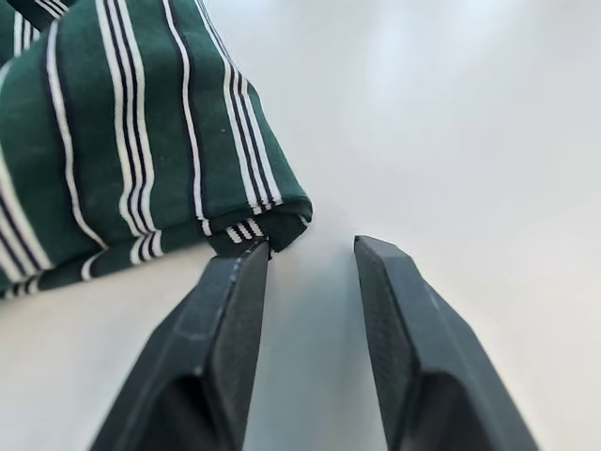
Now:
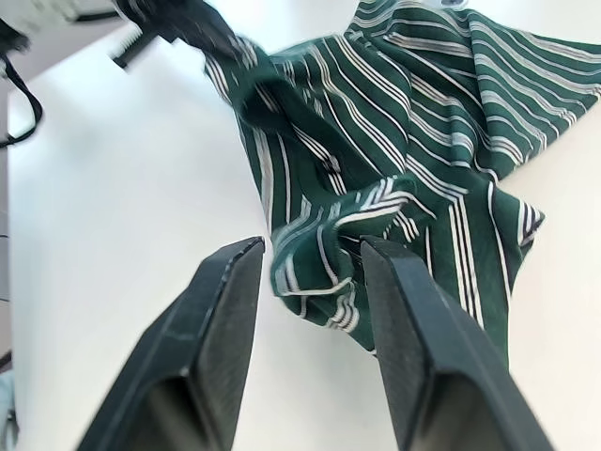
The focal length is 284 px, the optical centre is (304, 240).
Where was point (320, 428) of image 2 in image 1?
out of view
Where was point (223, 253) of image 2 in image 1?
on the gripper
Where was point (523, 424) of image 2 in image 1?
on the gripper
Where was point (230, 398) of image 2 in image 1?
on the gripper
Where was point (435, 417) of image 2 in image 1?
on the gripper
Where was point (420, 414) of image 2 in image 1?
on the gripper
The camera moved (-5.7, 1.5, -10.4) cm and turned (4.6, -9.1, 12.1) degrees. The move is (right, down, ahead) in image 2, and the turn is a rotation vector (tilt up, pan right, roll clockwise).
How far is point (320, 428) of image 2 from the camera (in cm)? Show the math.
Same point in image 1: out of view, so can't triangulate
Estimated depth ~ 15.6 cm
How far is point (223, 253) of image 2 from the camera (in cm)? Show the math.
Same point in image 1: it moves with the camera, so can't triangulate
Estimated depth ~ 7.8 cm
